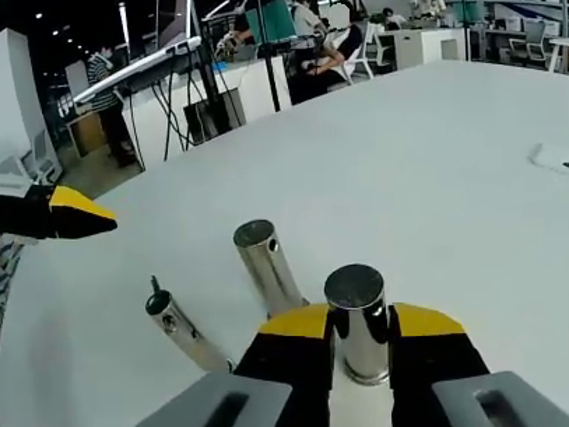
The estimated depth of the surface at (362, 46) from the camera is 216.2 cm.
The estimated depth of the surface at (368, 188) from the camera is 25.7 cm.
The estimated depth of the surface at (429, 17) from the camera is 327.7 cm.
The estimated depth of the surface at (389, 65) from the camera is 316.8 cm.
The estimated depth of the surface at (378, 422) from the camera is 10.3 cm.
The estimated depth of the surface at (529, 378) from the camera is 8.6 cm.
